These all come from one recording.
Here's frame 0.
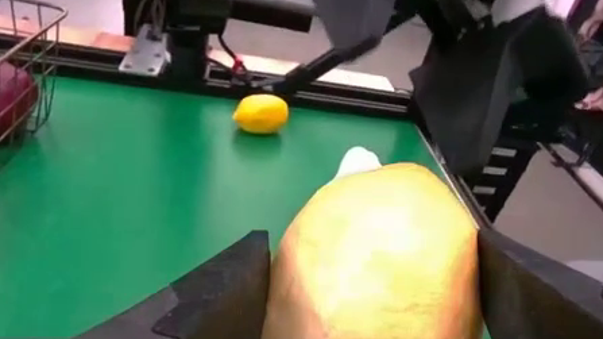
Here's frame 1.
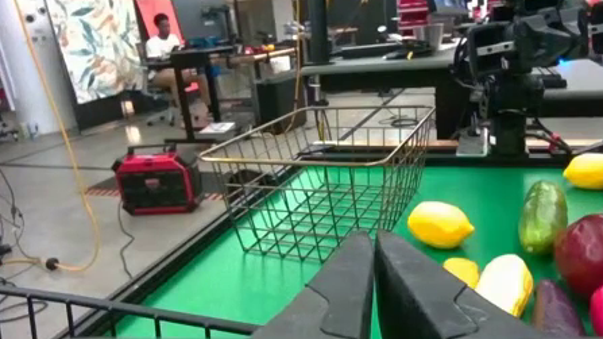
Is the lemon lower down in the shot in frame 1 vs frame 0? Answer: yes
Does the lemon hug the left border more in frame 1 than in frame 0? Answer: no
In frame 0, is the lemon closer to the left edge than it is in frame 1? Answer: yes
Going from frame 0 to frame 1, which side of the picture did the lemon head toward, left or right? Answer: right
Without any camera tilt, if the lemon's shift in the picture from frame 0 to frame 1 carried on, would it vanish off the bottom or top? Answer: bottom
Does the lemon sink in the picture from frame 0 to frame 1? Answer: yes
